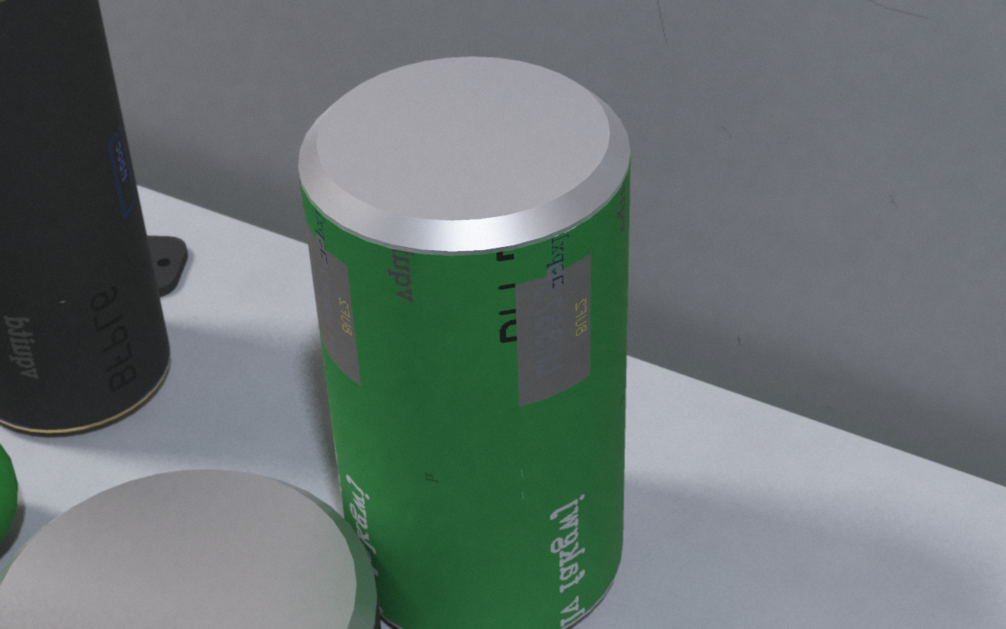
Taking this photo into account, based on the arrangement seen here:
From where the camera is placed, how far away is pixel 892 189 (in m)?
0.41

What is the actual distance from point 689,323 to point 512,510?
0.433ft

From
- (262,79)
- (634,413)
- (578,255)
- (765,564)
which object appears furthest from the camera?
(262,79)

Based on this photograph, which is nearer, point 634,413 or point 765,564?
point 765,564

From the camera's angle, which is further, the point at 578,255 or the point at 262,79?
the point at 262,79

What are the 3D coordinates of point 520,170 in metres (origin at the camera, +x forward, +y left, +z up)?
(0.326, -0.003, 0.028)

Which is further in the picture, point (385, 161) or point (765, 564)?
point (765, 564)

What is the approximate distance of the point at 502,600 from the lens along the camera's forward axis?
376 millimetres

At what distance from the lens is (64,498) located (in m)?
0.43

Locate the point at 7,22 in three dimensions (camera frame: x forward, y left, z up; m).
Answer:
(0.372, 0.108, 0.064)

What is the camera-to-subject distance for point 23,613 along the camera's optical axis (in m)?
0.36

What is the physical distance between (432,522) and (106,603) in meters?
0.07

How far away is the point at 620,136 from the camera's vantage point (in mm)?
338

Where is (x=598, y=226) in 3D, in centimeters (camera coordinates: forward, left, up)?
(32.5, -1.8, 1.7)

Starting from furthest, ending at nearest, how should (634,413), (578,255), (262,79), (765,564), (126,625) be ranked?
(262,79) > (634,413) > (765,564) > (126,625) > (578,255)

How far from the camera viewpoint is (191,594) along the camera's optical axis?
361mm

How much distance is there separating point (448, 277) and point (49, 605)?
0.12 metres

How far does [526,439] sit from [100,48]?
5.63 inches

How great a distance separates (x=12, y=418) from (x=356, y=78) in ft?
0.44

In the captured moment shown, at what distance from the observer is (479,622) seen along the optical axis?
0.38 metres

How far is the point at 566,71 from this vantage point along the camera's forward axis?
0.45 m

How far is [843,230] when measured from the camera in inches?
16.85

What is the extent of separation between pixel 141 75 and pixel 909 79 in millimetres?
252
